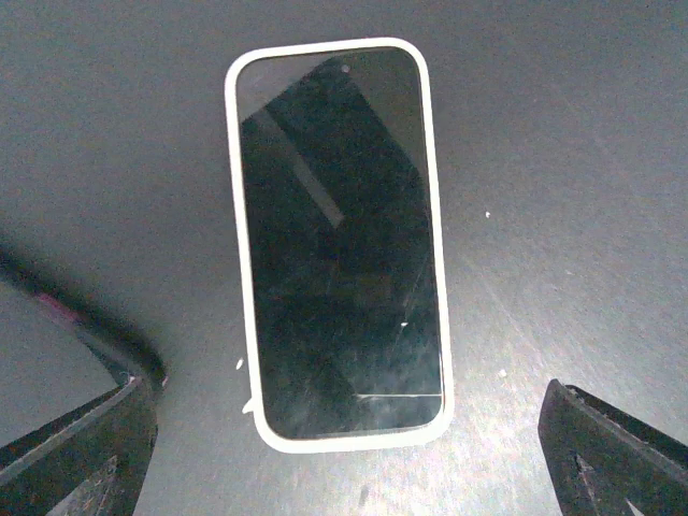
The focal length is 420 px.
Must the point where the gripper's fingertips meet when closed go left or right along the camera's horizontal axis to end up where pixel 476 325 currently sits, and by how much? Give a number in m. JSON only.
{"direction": "right", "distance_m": 0.051}

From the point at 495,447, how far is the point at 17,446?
0.159 meters

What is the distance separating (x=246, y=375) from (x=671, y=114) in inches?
7.71

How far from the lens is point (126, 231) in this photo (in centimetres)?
16.8

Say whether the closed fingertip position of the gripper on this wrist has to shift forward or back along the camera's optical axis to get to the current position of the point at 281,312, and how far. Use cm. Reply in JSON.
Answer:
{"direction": "forward", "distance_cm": 7.0}

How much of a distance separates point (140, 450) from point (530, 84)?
175 mm

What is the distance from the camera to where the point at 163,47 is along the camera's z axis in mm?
165

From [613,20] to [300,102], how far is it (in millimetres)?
125

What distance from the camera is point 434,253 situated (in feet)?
0.539

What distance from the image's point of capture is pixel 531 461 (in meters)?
0.168

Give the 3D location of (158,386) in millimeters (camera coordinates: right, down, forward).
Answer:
(-74, 50, 167)

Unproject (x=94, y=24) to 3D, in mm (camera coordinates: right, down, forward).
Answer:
(-100, -94, 165)

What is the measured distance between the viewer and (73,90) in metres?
0.166

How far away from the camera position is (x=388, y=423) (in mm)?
169

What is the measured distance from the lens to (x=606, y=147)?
6.43 inches

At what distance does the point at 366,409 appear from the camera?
6.64 inches

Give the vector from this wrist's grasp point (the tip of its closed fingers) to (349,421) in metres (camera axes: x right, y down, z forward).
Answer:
(0.001, 0.031, 0.073)

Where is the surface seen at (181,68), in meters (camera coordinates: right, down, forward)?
(-0.065, -0.076, 0.165)

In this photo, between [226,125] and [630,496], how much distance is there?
0.534ft

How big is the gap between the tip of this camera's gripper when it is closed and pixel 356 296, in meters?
0.072

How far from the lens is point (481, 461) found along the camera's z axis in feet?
0.554

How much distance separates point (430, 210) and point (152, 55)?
0.125 meters
